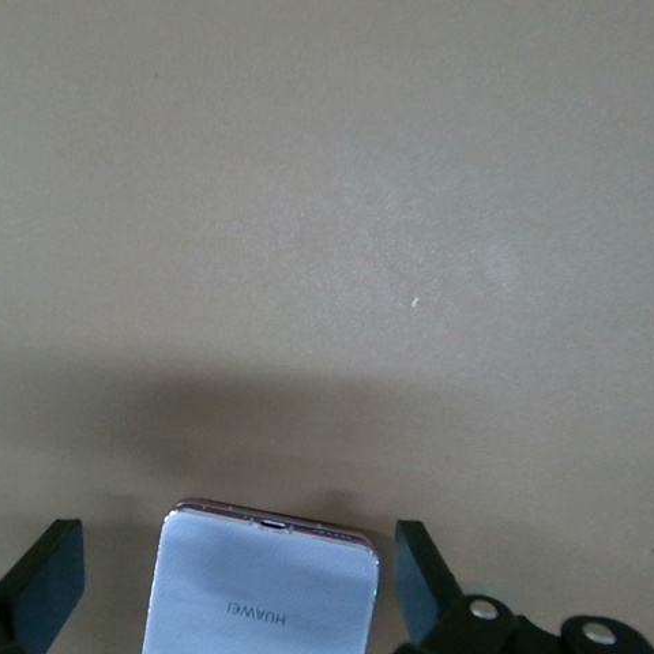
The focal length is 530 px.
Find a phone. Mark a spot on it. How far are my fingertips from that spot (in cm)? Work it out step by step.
Where the fingertips would meet: pixel (239, 532), depth ≈ 16.4 cm
Phone: pixel (248, 579), depth ≈ 17.2 cm
Forward = object depth - fingertip depth = 17.2 - 16.4 = 0.8 cm
Right of the fingertips ≈ 0.2 cm
Down from the fingertips ≈ 1.9 cm
Straight-line distance = √(forward² + right² + down²) = √(0.8² + 0.2² + 1.9²) = 2.1 cm
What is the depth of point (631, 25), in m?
0.178
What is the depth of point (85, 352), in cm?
19.2
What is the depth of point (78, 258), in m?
0.191
